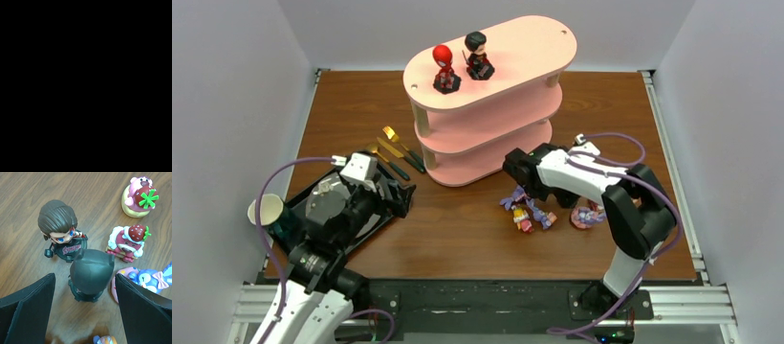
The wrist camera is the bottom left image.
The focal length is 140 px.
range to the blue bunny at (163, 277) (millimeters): 173
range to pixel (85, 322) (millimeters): 211
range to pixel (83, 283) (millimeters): 117
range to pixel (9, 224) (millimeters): 236
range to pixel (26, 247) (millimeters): 230
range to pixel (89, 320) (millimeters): 212
